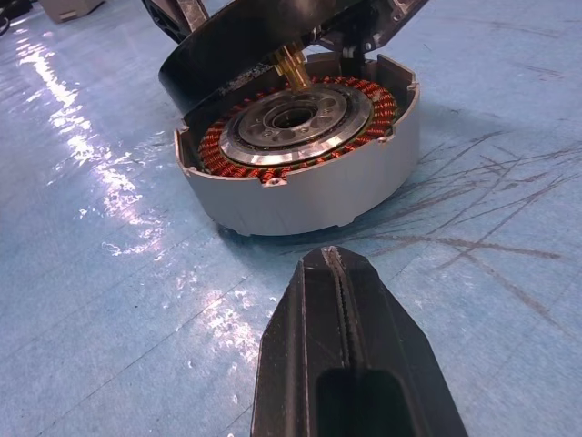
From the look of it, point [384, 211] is 0.13 meters from the camera.
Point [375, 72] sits 0.16 meters from the camera.
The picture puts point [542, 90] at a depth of 0.16 meters.
